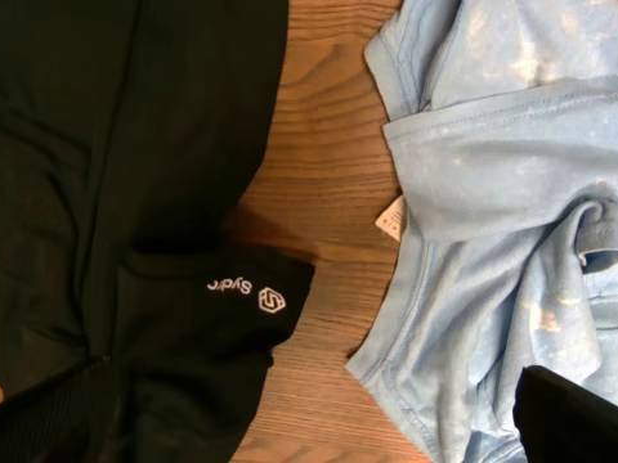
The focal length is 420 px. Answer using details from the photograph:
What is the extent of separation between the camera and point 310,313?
0.952 feet

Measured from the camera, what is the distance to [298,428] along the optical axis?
0.32m

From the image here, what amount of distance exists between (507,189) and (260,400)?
227 millimetres

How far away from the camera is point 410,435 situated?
290mm

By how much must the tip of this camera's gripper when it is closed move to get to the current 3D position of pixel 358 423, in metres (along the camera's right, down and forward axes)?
(0.035, 0.107, 0.209)

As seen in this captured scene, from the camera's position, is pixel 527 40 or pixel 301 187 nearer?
pixel 527 40

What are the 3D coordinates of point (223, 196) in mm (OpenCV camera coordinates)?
(-55, -23, 273)

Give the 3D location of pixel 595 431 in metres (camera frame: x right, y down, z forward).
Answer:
(0.048, 0.033, 0.068)

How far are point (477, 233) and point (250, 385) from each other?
0.606ft

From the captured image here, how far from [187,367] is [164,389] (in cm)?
2.4

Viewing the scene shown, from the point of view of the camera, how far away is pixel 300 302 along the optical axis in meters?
0.28

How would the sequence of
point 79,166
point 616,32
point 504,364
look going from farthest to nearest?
point 79,166
point 504,364
point 616,32

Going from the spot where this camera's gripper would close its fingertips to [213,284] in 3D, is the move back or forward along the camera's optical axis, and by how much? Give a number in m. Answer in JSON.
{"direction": "forward", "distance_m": 0.170}

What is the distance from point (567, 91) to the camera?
0.712ft

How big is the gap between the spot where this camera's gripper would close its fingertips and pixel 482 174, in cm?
17.7

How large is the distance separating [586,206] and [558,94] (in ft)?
0.20

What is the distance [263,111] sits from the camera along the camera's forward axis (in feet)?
0.85

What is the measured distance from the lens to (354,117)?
25.4cm

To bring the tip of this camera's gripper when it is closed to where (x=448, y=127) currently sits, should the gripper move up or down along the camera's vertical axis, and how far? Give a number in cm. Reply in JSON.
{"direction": "up", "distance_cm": 9.2}

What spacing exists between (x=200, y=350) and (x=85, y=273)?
9.5 centimetres

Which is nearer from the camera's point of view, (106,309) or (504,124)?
(504,124)

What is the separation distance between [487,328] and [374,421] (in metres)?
0.11

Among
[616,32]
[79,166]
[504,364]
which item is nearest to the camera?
[616,32]

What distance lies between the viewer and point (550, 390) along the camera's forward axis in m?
0.08

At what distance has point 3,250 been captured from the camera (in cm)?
29.8

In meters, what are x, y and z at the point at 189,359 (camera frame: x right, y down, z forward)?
(-0.080, 0.087, 0.284)

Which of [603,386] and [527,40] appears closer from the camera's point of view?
[527,40]
